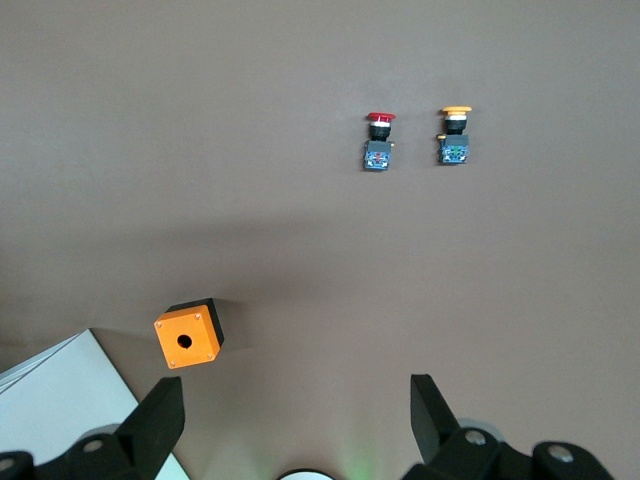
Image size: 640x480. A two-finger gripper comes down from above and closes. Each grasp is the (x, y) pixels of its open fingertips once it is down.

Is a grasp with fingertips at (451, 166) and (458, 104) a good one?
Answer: Yes

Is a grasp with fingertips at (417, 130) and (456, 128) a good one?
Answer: No

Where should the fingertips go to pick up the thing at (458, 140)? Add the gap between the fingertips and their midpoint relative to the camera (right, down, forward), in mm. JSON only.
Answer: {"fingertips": [[431, 136], [470, 136]], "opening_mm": 56, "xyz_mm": [184, -151, 552]}

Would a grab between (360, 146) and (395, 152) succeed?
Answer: Yes

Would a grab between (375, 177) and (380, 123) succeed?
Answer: No

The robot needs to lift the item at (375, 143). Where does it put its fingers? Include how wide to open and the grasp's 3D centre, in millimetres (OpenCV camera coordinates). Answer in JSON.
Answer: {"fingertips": [[359, 139], [399, 144]], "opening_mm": 57, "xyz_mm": [82, -143, 554]}

